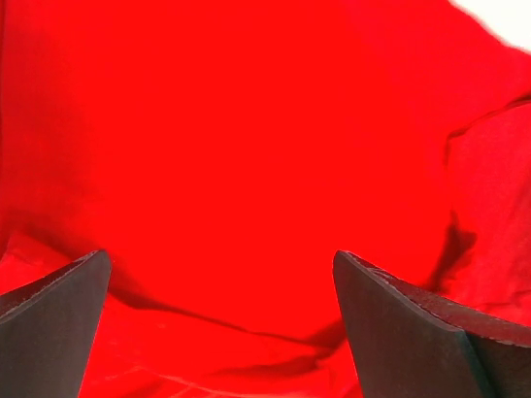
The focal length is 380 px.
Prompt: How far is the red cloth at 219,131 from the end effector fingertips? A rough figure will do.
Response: 0.07 m.

